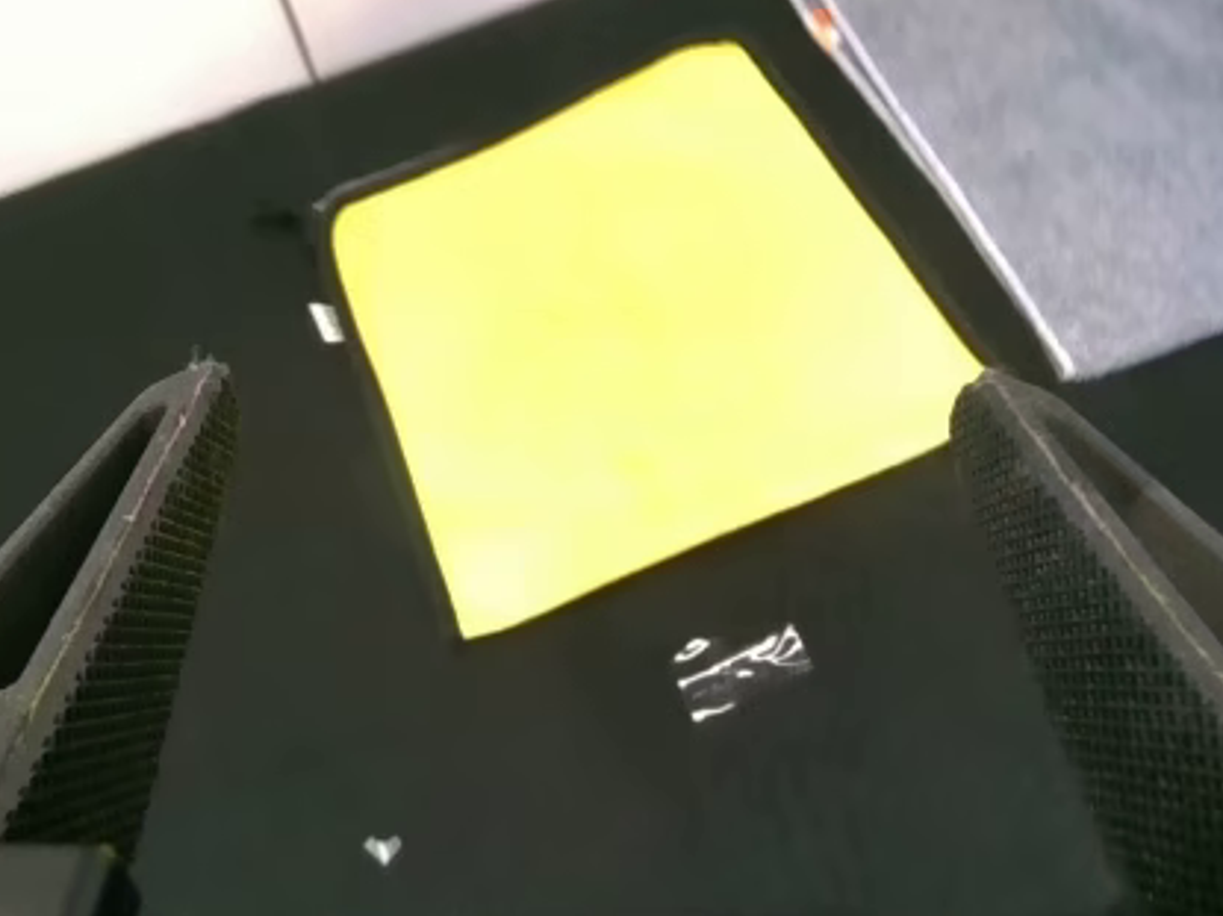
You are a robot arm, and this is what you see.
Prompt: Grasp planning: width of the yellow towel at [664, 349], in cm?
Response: I'd estimate 27.9 cm.

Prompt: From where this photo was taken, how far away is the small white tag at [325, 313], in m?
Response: About 0.533 m from the camera.

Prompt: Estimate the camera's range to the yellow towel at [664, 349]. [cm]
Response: 49.5 cm.

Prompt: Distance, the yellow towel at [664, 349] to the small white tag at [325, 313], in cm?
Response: Around 18.9 cm, point to point.

